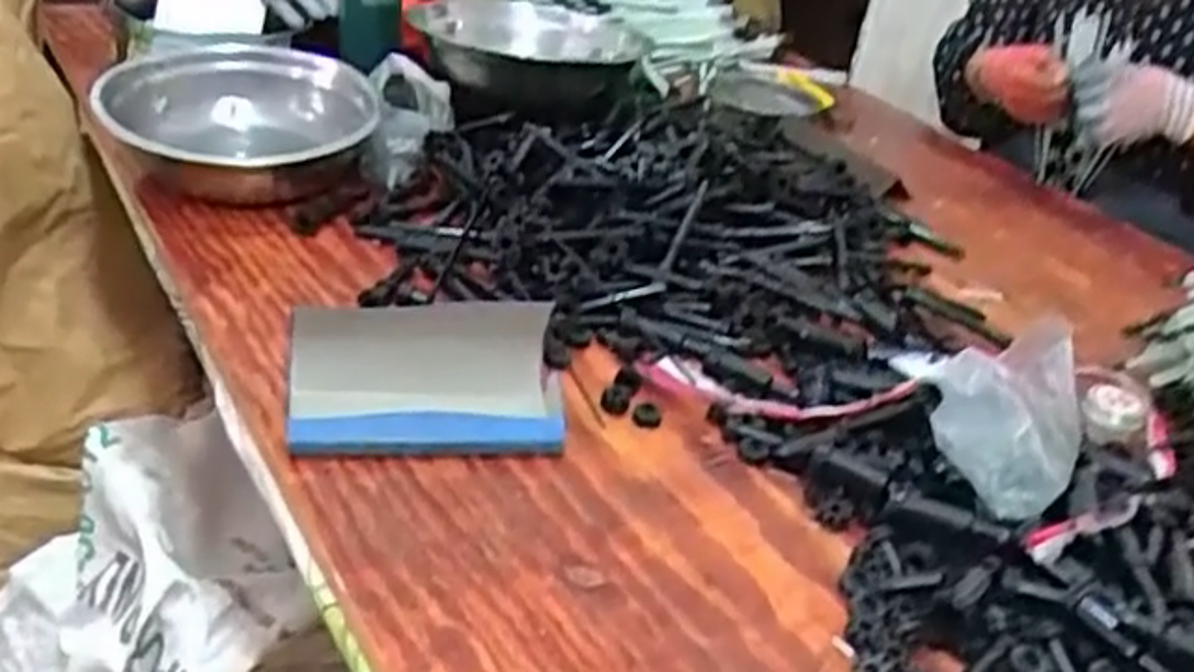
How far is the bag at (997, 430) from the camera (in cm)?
67.5
